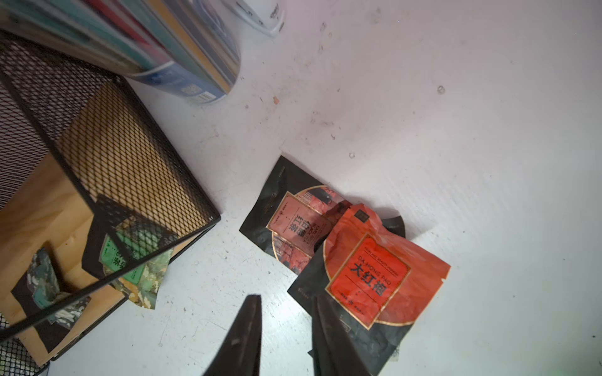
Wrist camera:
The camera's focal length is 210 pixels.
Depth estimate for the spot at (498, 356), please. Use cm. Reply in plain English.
The range from the camera to the spot at (498, 356) is 17.7 centimetres.
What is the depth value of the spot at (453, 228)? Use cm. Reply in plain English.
Along the camera's viewing axis, the spot at (453, 228) is 16.9 centimetres out.
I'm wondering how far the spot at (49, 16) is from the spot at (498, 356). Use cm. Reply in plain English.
The 3D distance between the spot at (498, 356) and the spot at (49, 16) comes to 33.9 centimetres.
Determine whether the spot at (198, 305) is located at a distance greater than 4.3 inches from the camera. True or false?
True
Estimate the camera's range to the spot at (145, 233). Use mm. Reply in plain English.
In this image, the depth of the spot at (145, 233) is roughly 194 millimetres.
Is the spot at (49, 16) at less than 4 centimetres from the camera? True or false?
False
